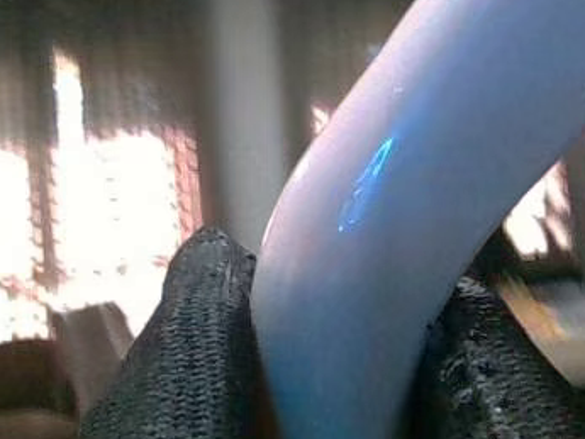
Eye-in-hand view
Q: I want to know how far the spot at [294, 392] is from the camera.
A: 7.3 cm
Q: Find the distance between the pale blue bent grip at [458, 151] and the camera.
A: 7.2 cm
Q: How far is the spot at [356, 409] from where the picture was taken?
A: 7.3 cm
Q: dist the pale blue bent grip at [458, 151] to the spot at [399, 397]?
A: 2.7 cm
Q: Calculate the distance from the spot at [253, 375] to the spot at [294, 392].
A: 0.5 cm
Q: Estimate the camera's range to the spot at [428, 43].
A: 7.4 cm
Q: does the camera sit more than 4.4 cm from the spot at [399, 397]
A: yep
